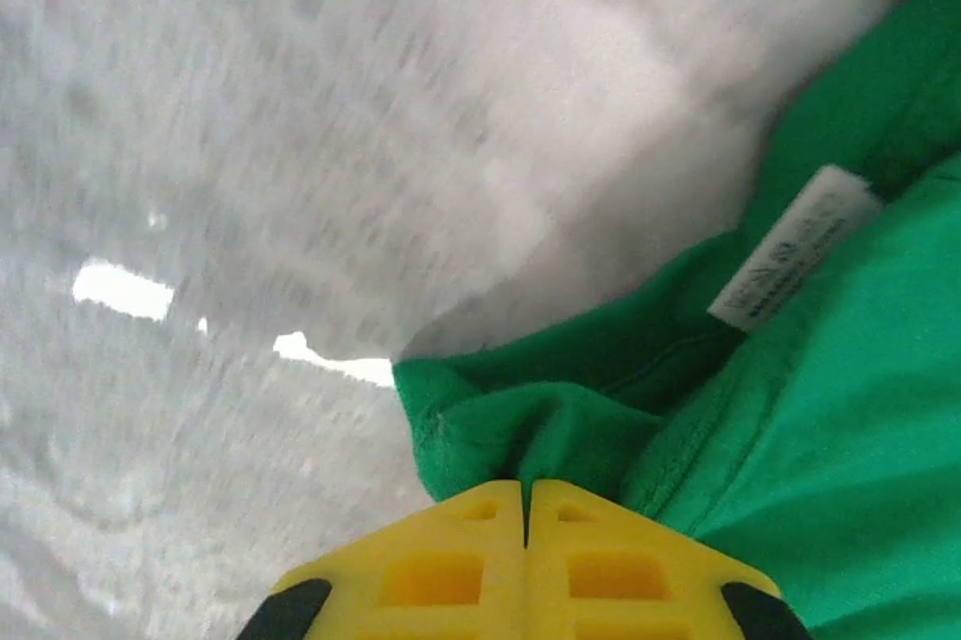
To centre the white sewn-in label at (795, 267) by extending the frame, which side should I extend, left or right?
right
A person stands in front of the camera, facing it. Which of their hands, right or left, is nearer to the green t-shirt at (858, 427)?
left
